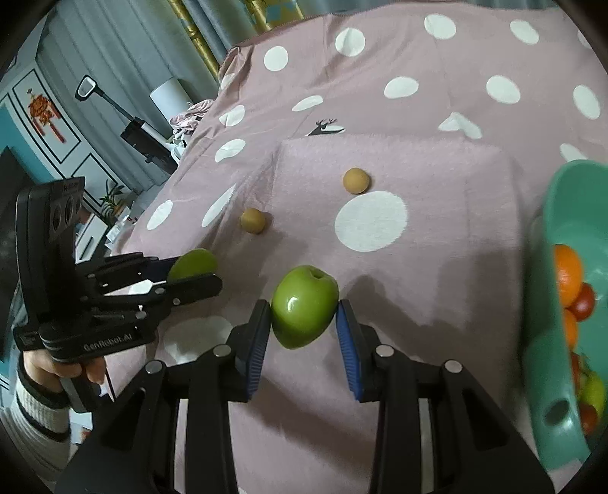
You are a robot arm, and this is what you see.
**Question:** how far is the spot at (x=195, y=150) from the spot at (x=362, y=372) in real life
Reply in plain English.
**Answer:** roughly 581 millimeters

**Question:** how far is the spot at (x=233, y=87) from the spot at (x=121, y=314) in real life
Reply in plain English.
**Answer:** roughly 605 millimeters

**Question:** how far is the spot at (x=254, y=173) from the spot at (x=264, y=122) in real life
Reply in plain English.
**Answer:** roughly 243 millimeters

**Question:** Give the range difference of the spot at (x=264, y=122) relative to the spot at (x=254, y=173). Reply in plain English.
**Answer:** Depth difference is 166 millimeters.

**Question:** Is the spot at (x=195, y=150) further back in the scene than the spot at (x=312, y=368)?
**Answer:** yes

